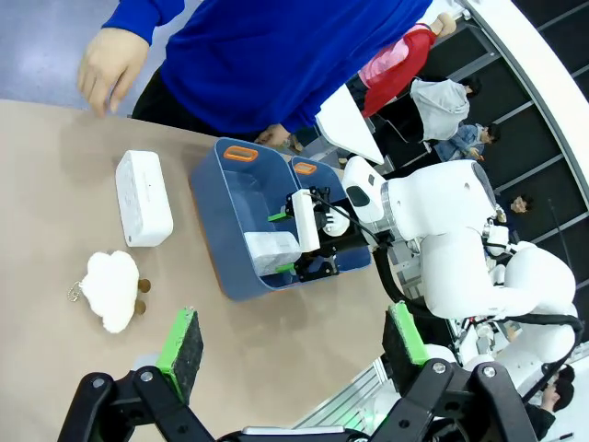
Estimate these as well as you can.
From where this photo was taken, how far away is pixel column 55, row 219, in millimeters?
369 mm

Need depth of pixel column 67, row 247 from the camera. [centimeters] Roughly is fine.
37 cm

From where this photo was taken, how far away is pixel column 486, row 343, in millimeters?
2064 mm

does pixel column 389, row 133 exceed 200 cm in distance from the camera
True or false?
True

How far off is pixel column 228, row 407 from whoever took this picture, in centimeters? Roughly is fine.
45 cm

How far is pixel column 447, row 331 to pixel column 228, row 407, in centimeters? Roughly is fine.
169 cm

